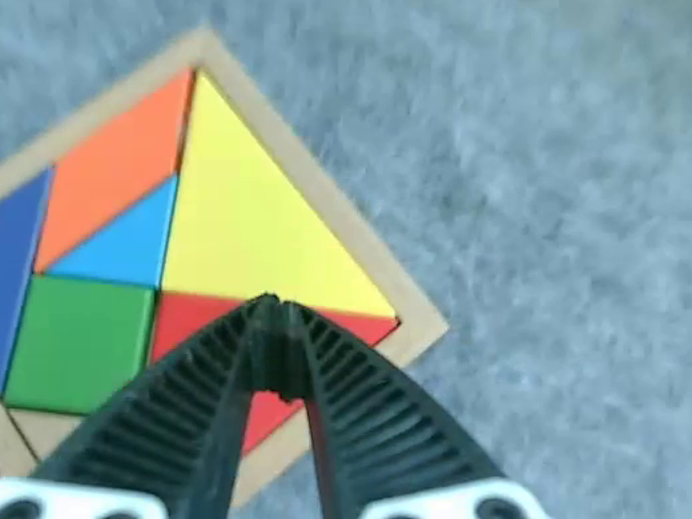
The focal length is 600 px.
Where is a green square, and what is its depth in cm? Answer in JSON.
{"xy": [79, 340], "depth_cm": 16.6}
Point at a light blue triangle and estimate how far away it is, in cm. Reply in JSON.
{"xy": [125, 246], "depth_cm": 17.3}
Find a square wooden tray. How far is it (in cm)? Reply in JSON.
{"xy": [312, 185], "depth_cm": 17.9}
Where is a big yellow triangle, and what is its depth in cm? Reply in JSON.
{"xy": [237, 213], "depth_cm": 17.6}
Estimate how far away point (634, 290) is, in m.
0.183
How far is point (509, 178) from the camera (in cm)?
19.2
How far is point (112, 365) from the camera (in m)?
0.164
